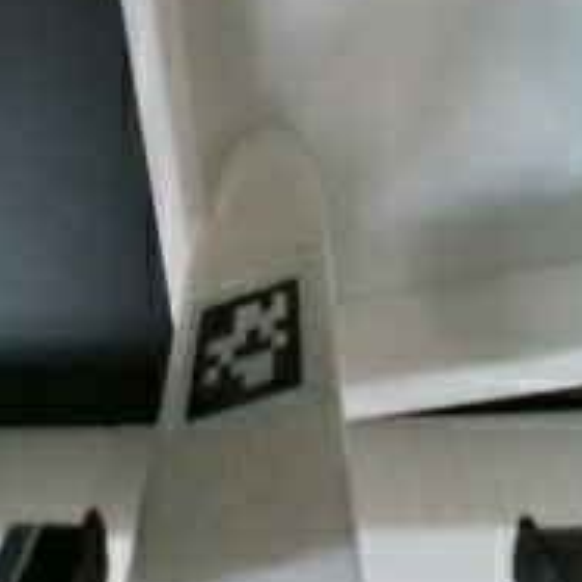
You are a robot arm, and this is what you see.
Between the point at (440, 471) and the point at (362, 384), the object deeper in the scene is the point at (440, 471).
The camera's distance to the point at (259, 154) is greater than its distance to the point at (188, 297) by 28 millimeters.
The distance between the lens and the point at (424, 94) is 139 millimeters.
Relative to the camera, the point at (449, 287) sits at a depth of 151 millimeters.
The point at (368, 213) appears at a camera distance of 149 millimeters.
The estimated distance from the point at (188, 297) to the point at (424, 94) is 75 millimeters.
